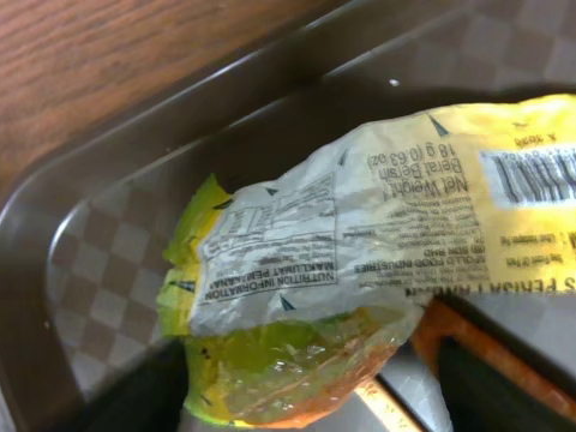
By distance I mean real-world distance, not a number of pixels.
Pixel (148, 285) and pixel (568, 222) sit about 12.3 centimeters from each other.
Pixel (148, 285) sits 13.5 centimeters from the camera.
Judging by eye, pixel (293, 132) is 12.6 centimeters from the camera.
